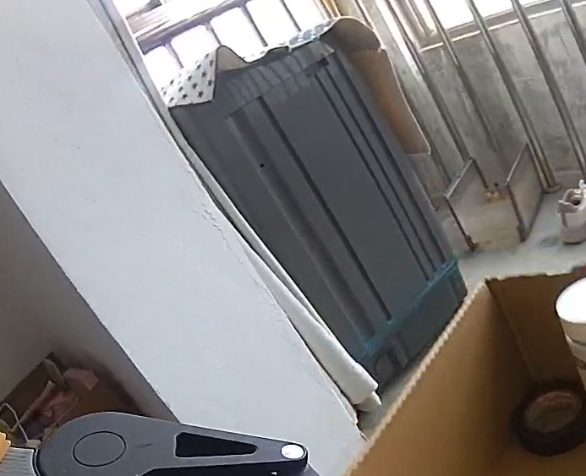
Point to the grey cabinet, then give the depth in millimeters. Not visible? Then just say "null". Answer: (309, 194), 1305 mm
